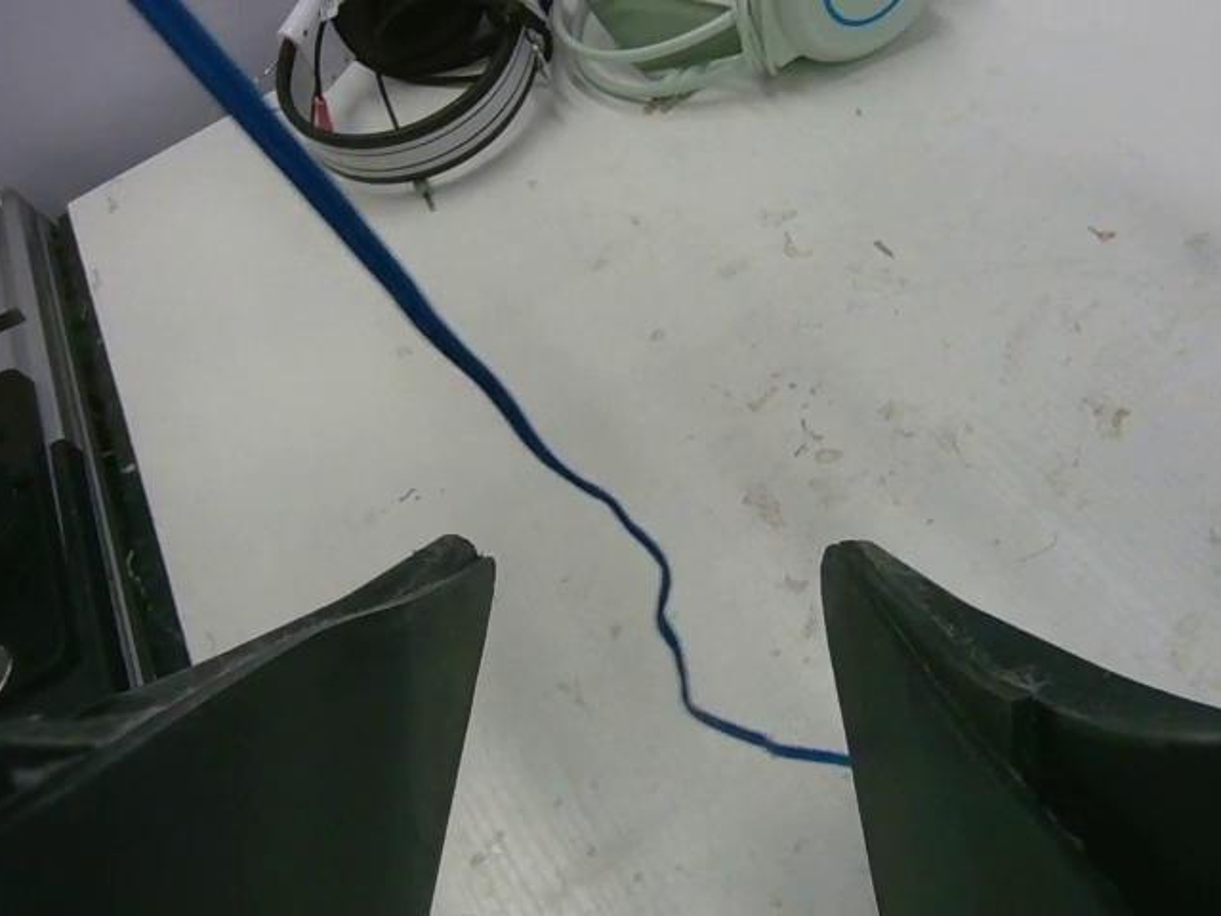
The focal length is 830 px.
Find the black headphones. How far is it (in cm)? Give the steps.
Position in the image: (420, 39)
Edges: (277, 91), (527, 91)
Size in the image = 527 - 277 = 250 px
True size: about 13.8 cm
Distance = focal length * true size / size in the image = 830 * 13.8 / 250 = 45.8 cm
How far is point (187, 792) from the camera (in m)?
0.06
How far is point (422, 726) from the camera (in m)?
0.11
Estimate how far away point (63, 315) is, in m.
0.48
